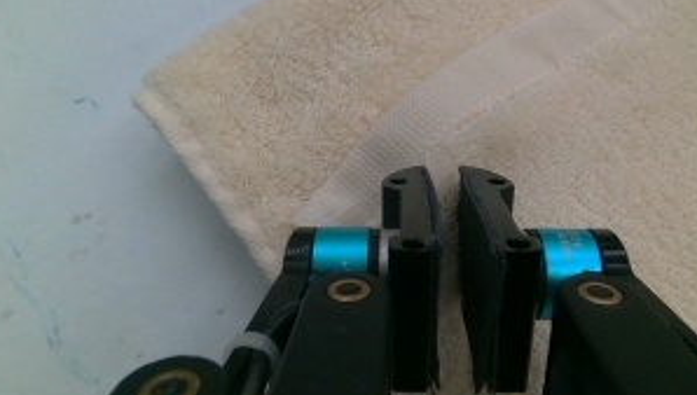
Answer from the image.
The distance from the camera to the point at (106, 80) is 15.0 centimetres.
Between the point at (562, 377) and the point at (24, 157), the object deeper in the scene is the point at (24, 157).
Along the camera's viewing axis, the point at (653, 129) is 12.2 centimetres out.
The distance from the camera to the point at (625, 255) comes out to 7.8 centimetres.
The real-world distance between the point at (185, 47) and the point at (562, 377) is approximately 11.9 centimetres.
